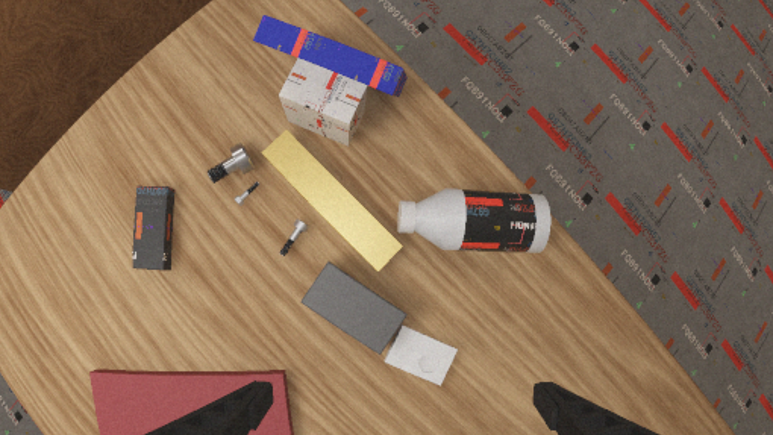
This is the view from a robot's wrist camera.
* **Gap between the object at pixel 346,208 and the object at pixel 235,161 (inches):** 0.5
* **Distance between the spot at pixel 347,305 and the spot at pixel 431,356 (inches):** 4.1
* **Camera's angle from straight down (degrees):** 8
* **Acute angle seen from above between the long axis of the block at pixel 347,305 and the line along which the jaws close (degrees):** 34
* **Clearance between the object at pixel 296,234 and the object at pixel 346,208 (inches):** 0.6
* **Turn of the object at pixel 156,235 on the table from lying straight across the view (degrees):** 90
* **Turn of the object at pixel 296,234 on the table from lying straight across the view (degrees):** 56
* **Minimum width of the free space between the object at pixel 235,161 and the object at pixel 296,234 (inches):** 2.6
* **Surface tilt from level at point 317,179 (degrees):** 0
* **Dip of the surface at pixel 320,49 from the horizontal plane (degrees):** 22
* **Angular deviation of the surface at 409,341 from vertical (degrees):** 90
